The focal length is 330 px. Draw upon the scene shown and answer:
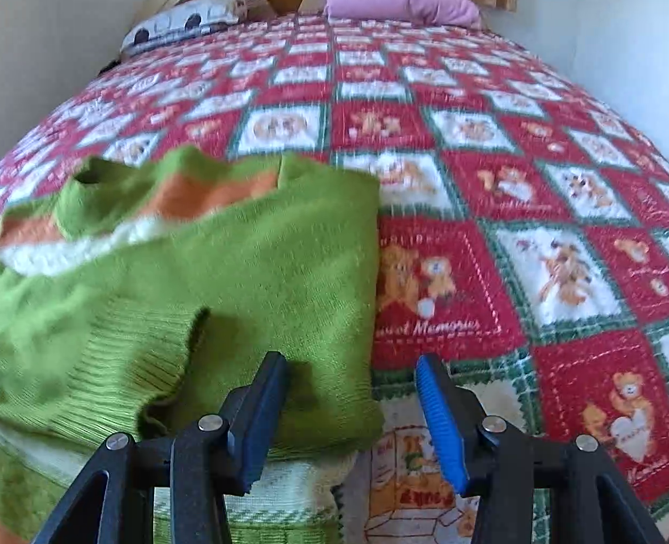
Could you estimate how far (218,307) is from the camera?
0.138m

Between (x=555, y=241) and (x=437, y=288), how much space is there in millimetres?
99

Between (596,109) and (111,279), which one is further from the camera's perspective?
(596,109)

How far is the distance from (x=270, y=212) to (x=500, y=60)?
26.65 inches

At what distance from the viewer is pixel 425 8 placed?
0.796 metres

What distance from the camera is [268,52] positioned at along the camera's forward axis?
537mm

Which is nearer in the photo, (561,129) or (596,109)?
(561,129)

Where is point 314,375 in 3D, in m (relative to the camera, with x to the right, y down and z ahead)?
(-0.007, 0.035, 0.109)

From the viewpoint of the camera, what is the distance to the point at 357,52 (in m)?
0.490

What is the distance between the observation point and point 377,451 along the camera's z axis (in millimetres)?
103

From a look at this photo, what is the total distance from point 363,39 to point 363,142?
0.516 meters

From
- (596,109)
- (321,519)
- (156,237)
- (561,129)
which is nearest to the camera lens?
(321,519)

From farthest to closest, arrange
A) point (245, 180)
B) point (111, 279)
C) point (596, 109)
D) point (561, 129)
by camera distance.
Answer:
point (596, 109) > point (561, 129) > point (245, 180) > point (111, 279)

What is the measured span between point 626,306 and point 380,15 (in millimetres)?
1102

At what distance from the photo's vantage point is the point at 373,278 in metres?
0.144

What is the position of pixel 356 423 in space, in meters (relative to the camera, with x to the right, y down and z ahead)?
(0.007, 0.048, 0.096)

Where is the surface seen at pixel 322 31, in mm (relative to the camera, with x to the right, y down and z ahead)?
(-40, -632, 692)

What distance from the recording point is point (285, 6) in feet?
3.779

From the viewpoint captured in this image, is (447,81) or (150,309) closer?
(150,309)

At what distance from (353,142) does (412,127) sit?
0.064 m

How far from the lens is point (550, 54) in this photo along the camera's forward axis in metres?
1.235

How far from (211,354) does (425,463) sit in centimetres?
9.1

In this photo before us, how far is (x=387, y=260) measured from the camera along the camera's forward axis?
16.6 centimetres
